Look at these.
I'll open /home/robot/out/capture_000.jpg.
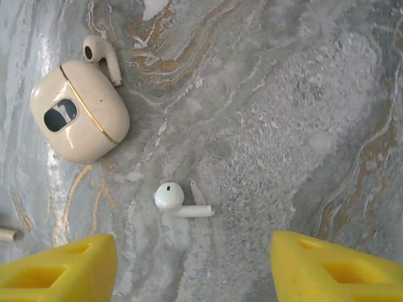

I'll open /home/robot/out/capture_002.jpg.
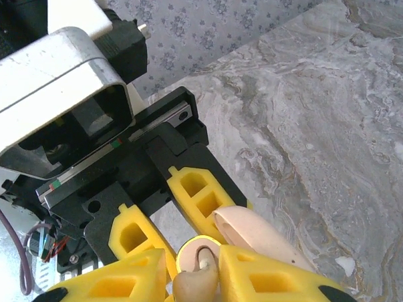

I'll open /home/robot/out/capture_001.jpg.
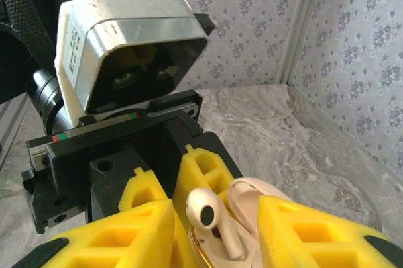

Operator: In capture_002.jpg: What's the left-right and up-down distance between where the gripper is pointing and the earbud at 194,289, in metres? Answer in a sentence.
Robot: 0.000 m to the right and 0.002 m down should do it.
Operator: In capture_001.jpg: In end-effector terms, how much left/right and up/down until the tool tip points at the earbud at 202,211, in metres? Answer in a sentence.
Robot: Move 0.005 m to the left and 0.001 m down to align with the earbud at 202,211.
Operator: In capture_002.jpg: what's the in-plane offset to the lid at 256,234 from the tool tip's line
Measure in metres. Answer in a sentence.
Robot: 0.022 m to the right and 0.009 m up should do it.
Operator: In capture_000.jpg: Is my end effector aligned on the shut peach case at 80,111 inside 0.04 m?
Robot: No.
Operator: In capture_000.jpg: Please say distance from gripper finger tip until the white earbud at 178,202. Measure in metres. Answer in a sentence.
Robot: That's about 0.066 m.
